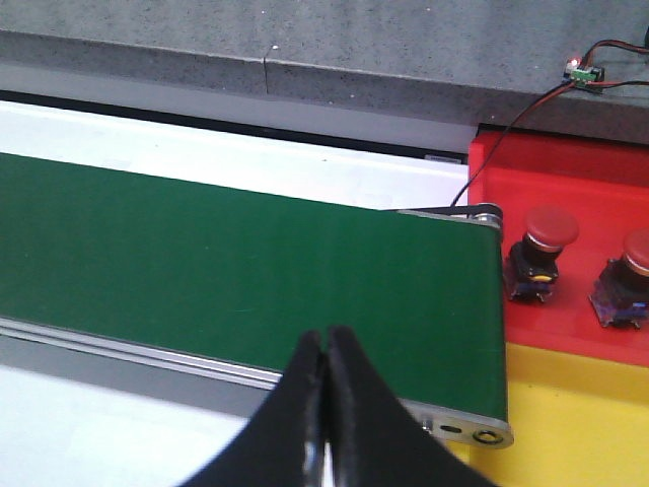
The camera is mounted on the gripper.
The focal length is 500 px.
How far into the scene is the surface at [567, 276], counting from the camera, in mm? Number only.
427
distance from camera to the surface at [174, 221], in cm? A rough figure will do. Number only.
38
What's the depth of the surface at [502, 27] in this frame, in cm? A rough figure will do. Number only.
55
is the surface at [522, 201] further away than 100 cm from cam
no
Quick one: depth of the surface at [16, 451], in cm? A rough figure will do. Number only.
33
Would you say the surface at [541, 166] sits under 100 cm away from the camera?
yes
